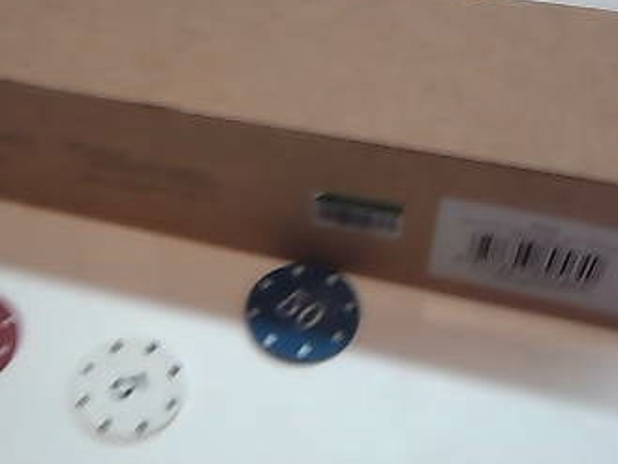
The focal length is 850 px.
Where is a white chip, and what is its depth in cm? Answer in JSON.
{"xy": [130, 386], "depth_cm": 28.3}
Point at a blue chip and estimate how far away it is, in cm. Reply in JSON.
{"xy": [301, 309], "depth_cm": 28.9}
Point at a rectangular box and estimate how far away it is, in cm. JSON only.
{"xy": [547, 158], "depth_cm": 22.4}
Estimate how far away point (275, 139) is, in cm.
24.7
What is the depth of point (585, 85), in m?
0.234
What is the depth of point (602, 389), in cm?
26.4
